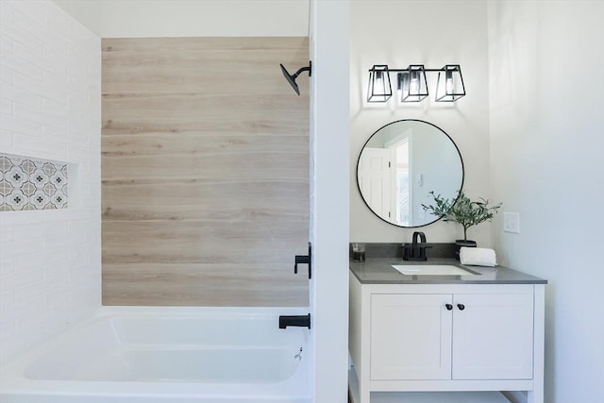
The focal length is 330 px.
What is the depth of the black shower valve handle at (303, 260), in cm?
148.9
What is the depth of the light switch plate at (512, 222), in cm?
199.3
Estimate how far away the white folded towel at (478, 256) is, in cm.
194.3
